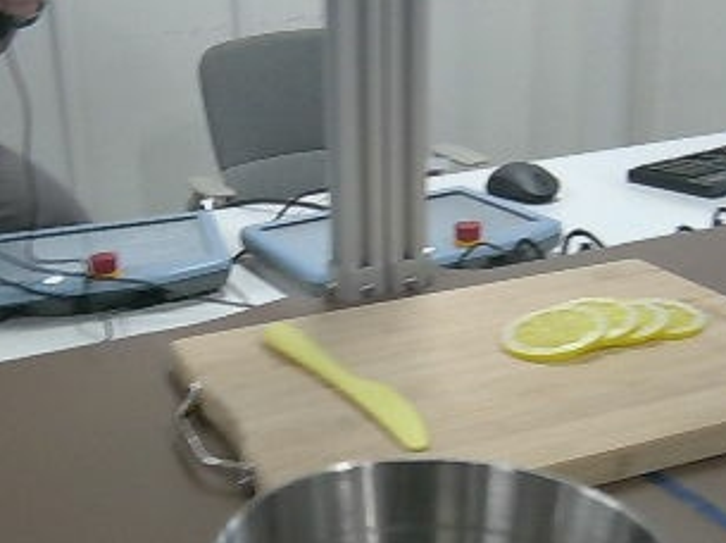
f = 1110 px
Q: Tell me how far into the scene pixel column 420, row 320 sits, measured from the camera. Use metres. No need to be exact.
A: I'd say 0.67 metres.
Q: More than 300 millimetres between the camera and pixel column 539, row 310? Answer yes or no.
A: yes
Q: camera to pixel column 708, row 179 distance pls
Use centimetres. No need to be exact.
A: 141 centimetres from the camera.
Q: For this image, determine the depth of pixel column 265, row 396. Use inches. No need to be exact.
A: Approximately 22 inches.
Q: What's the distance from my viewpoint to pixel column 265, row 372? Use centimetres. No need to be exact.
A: 60 centimetres.
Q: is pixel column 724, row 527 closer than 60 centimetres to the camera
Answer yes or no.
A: yes
